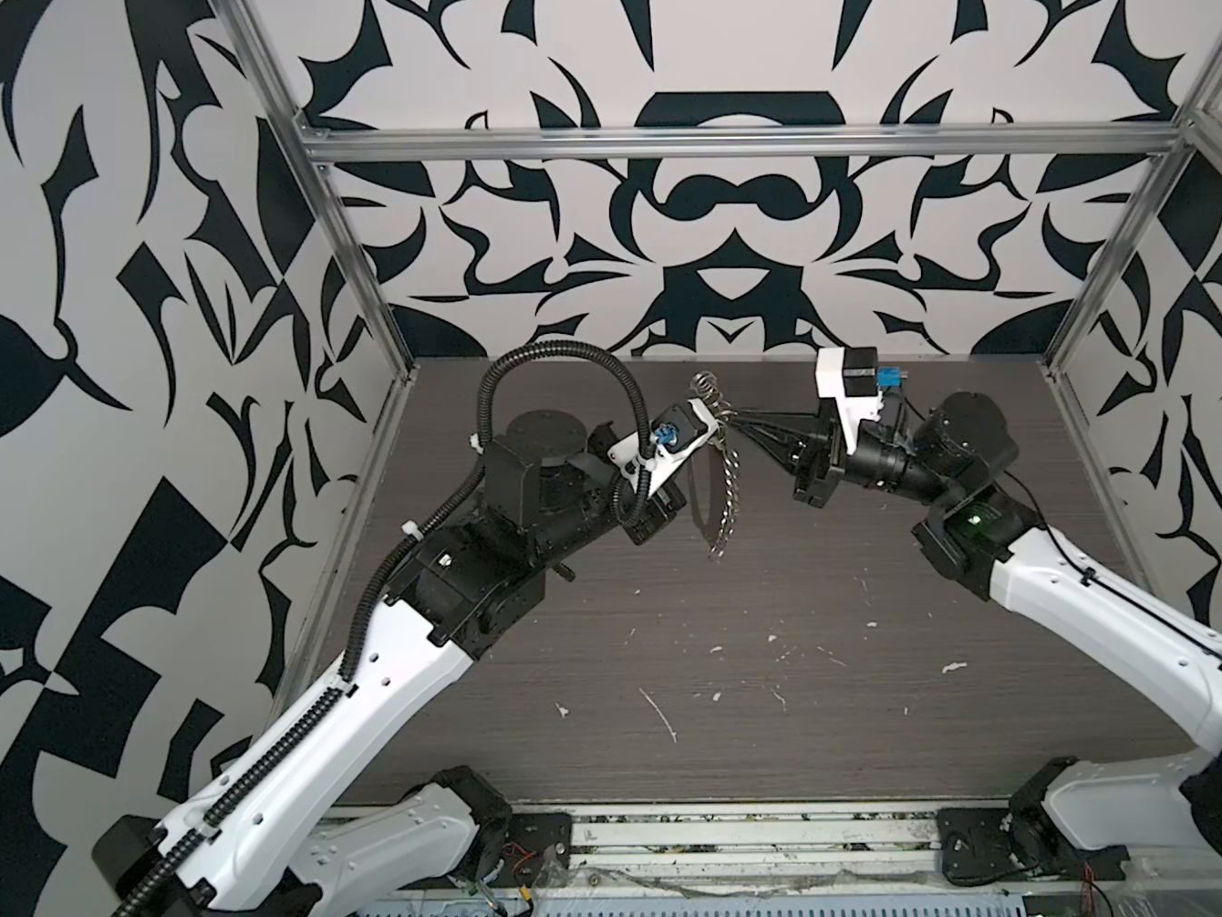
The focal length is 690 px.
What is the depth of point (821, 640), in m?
0.91
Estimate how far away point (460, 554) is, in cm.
48.0
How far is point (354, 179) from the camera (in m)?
1.00
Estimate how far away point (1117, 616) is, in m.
0.49
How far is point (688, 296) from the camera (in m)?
1.17
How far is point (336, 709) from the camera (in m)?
0.42
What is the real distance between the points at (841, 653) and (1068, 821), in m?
0.32
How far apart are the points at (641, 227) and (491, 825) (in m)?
0.81
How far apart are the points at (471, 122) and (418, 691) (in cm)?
77.1
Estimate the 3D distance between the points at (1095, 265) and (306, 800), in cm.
122.8
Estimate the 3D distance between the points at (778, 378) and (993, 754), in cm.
58.9
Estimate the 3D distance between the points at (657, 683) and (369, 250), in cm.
79.9
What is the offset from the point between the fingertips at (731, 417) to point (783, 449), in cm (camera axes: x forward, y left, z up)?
1.3, -4.8, -2.9
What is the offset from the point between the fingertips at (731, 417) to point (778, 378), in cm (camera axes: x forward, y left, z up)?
-8.3, -3.2, 2.9
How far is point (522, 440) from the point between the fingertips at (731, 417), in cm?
20.7
